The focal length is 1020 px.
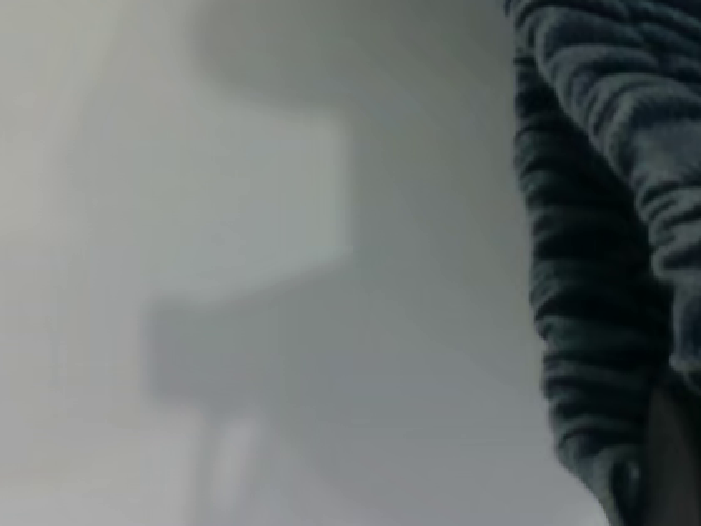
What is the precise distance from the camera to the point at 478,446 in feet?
0.827

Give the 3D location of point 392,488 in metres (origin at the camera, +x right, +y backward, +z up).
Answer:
(0.010, -0.254, -0.056)

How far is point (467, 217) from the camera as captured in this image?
0.807ft

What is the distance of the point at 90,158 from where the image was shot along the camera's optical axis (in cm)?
24.7

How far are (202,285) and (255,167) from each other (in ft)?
0.105

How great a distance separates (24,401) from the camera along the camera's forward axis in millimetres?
254

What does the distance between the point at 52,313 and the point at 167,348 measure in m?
0.029

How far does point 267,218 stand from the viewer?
24.8 centimetres

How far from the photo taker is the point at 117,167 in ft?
0.811

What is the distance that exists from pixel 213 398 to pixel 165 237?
0.042 meters

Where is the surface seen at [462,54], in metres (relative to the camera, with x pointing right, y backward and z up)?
(0.027, -0.242, 0.050)

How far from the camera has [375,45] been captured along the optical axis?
242 mm

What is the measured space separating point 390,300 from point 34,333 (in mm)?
87

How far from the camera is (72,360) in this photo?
25.3 centimetres

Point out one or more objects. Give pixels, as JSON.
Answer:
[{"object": "gathered elastic waistband", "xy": [686, 185]}]
